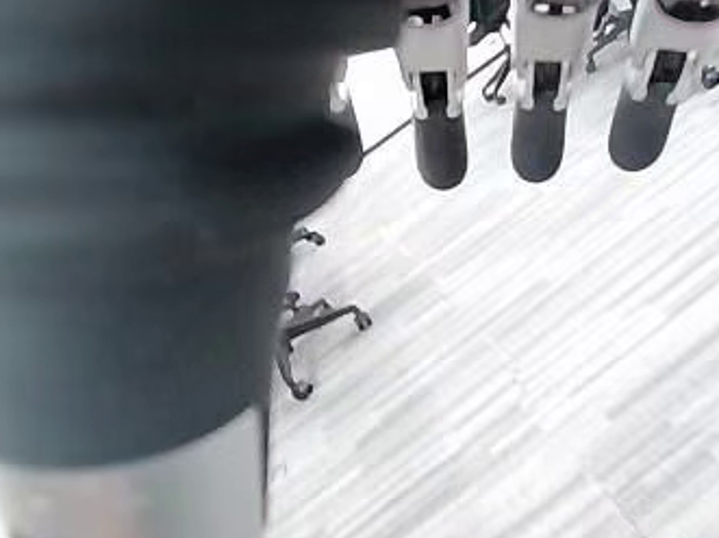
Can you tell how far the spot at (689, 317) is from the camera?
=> Around 108.3 cm
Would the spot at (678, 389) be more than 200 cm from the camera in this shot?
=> No
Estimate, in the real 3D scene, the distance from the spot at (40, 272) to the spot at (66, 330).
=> Around 0.7 cm
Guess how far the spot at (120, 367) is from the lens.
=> Around 7.3 cm
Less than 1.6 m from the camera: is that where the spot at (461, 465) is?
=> Yes
